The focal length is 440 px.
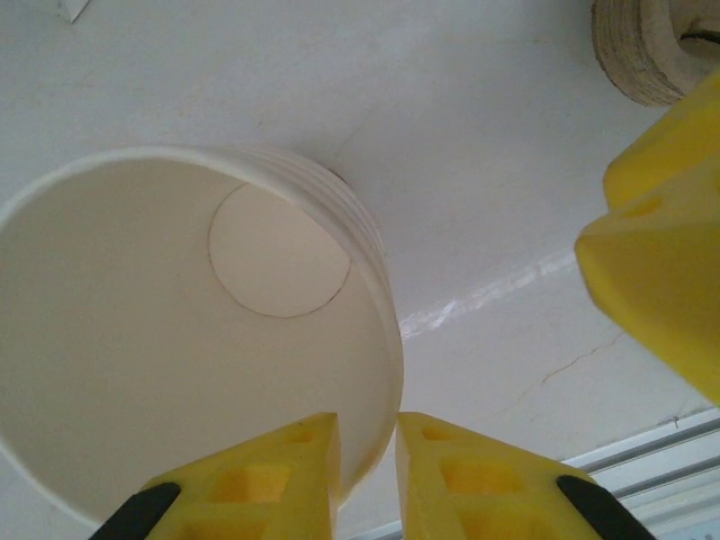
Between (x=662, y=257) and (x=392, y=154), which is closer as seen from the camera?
(x=662, y=257)

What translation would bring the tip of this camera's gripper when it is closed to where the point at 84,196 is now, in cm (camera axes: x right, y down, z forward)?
(-6.2, -5.1, 0.2)

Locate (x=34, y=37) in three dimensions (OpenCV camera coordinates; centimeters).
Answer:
(-17.0, -12.0, 22.8)

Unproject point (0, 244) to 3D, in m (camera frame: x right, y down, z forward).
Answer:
(-0.072, -0.005, 0.087)

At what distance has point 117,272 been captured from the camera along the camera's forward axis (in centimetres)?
13.6

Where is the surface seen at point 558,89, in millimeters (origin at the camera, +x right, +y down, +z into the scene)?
(103, -94, 228)

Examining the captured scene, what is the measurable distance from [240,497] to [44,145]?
25.8cm

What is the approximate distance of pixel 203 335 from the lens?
0.181 m

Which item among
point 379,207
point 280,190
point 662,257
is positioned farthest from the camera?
point 379,207

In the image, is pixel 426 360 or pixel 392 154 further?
pixel 426 360

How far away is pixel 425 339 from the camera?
0.274 meters

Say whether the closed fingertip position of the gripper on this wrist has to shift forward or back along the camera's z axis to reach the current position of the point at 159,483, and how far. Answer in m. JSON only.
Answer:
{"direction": "back", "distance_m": 0.030}

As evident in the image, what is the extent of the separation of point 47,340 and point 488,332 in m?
0.226

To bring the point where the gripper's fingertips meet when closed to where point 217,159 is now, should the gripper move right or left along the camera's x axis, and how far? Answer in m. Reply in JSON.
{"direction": "left", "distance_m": 0.026}

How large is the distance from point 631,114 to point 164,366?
0.253 metres

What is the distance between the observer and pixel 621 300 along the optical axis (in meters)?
0.061

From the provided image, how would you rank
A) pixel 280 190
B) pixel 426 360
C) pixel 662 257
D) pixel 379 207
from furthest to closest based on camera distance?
pixel 426 360 → pixel 379 207 → pixel 280 190 → pixel 662 257

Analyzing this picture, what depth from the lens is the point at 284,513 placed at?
57 millimetres

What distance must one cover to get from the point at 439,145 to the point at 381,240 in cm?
6.1

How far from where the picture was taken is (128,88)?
0.768 ft

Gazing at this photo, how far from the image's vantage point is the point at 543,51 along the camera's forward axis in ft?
0.732

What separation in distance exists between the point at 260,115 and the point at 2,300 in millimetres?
168

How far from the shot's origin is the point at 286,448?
0.244 ft

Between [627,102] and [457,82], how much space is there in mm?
90

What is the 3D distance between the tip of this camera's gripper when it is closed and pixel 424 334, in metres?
0.183

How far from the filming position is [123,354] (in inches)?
5.42
